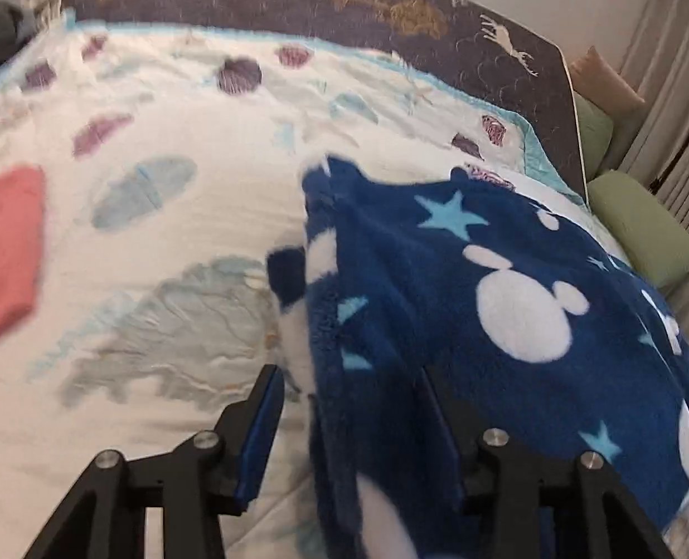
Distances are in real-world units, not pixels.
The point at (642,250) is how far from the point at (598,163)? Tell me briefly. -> ~568 mm
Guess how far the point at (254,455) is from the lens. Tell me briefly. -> About 77 mm from the camera.
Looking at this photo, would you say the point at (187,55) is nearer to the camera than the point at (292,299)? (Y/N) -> N
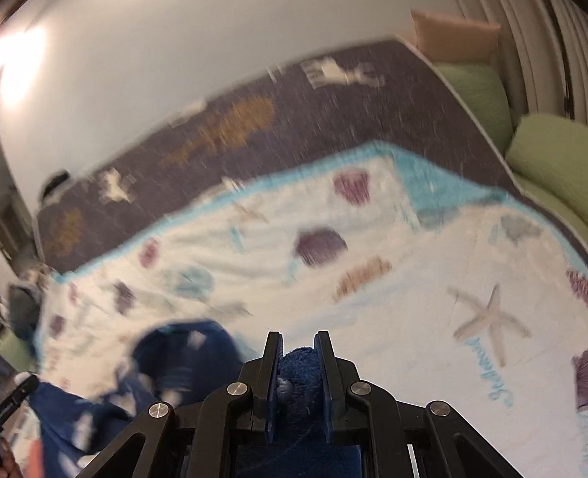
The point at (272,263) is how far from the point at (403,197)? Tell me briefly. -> ~326 mm
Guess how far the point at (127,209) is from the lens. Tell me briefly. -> About 822 mm from the camera.
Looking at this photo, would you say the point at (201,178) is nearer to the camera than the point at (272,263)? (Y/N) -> N
